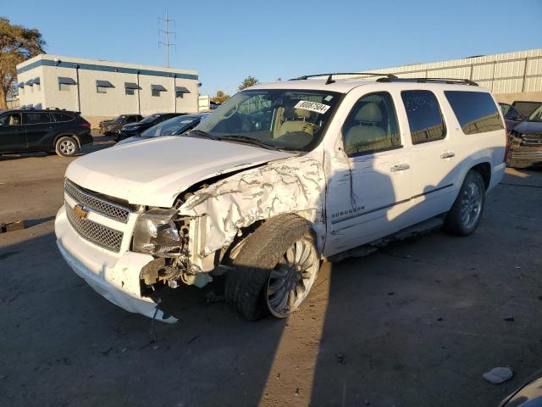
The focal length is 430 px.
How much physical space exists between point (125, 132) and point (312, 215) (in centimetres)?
1542

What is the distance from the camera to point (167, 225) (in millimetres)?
2818

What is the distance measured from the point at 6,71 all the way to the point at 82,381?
168ft

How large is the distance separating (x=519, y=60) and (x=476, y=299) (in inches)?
1049

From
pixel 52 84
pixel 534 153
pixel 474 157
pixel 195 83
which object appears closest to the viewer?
pixel 474 157

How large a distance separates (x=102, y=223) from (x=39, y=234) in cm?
328

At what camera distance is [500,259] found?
4.89 m

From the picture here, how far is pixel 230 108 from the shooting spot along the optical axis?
4668 millimetres

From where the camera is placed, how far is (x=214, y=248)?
288cm

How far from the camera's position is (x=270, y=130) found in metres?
4.03

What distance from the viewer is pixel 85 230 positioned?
328cm

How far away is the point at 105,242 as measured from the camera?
306 centimetres

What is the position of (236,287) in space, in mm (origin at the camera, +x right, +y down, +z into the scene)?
(-249, 605, 3119)

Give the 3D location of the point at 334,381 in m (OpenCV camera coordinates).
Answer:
(0.41, 1.14, 2.74)

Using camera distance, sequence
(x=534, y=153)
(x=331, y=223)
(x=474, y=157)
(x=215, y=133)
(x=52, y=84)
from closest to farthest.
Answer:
1. (x=331, y=223)
2. (x=215, y=133)
3. (x=474, y=157)
4. (x=534, y=153)
5. (x=52, y=84)

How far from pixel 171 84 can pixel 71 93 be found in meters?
9.84

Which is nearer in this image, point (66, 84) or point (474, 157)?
point (474, 157)

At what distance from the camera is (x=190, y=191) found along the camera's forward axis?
293cm

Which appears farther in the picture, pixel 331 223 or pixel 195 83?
pixel 195 83

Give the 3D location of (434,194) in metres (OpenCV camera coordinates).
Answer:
(1.83, -0.10, 4.81)

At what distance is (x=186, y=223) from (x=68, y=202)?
1421 mm

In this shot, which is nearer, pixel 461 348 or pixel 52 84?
pixel 461 348

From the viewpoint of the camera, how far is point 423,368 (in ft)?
9.43
